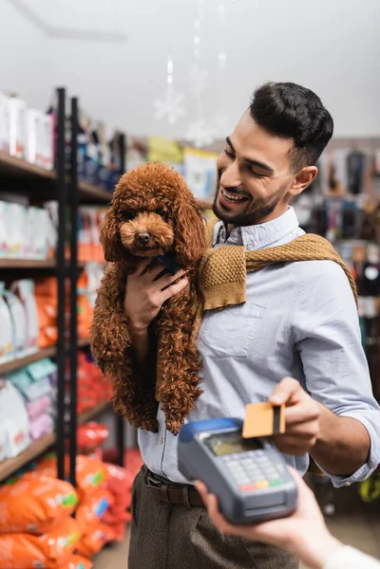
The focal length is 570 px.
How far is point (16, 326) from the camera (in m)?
2.303
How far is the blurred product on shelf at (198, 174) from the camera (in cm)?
360.0
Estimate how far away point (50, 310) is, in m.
2.623
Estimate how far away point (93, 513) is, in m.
2.711
